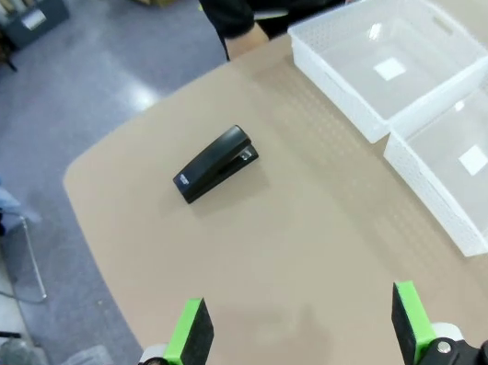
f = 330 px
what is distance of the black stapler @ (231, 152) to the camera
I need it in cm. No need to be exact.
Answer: Approx. 42 centimetres.
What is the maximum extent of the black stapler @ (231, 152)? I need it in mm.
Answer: Approx. 113 millimetres.
